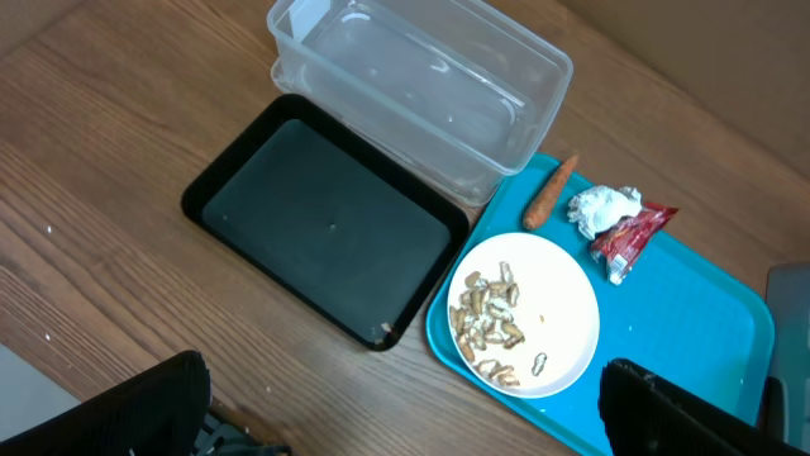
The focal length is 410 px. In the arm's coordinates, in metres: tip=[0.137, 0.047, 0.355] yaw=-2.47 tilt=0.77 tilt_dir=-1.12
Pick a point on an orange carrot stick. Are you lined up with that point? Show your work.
Orange carrot stick: at (538, 213)
Going straight down, the gripper lands at: (330, 357)
Offset right in the image: about 0.240 m
Offset up in the image: about 0.171 m
Image right, in the arm's axes = (cos(yaw), sin(yaw)) = (cos(-2.47), sin(-2.47)) = (-0.783, -0.622)
Image up, in the arm's axes = (-sin(yaw), cos(yaw)) = (0.622, -0.783)
Move = offset right * image right + offset up * image up = 0.240 * (-0.783, -0.622) + 0.171 * (0.622, -0.783) = (-0.082, -0.283) m
Goal = tip + move = (0.137, 0.047) + (-0.082, -0.283) = (0.055, -0.236) m
Length of the move = sqrt((-0.082)^2 + (-0.283)^2) = 0.295 m
Lined up (within 0.02 m)? 0.295 >= 0.02, so no
